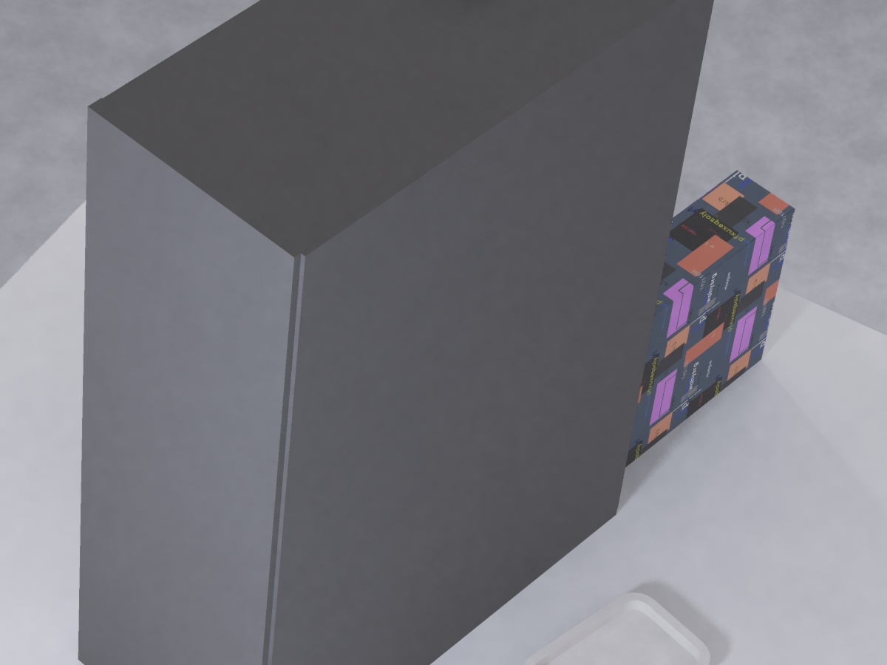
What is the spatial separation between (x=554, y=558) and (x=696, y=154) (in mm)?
1366

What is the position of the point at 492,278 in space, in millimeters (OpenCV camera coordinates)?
(33, -36, 2303)

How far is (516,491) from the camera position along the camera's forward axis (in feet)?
8.31

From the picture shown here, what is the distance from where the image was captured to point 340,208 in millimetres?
2118

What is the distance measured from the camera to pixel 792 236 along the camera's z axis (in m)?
3.88

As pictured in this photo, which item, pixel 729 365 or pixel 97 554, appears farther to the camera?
pixel 729 365

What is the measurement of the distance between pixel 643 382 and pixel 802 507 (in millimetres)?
173

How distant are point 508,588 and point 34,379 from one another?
0.43m

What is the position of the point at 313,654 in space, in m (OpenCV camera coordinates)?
(-0.092, 0.226, 2.418)

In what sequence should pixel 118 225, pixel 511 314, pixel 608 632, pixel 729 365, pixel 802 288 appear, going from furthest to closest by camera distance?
1. pixel 802 288
2. pixel 729 365
3. pixel 608 632
4. pixel 511 314
5. pixel 118 225

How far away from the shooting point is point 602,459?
2.63 m

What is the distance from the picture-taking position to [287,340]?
2138 millimetres

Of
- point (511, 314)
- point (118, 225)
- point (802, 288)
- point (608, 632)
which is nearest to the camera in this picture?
point (118, 225)

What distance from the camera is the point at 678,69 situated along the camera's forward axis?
2343mm

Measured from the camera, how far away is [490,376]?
2.39 m

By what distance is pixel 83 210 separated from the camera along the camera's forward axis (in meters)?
2.89

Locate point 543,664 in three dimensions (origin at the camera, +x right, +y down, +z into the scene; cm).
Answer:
(7.5, 25.0, 259.2)

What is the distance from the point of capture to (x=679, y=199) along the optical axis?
3902mm

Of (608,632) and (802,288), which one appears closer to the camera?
(608,632)

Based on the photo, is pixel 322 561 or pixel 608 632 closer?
pixel 322 561

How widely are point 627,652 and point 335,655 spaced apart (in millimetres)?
271

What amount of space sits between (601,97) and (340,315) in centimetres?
24.9

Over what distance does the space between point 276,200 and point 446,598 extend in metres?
0.52
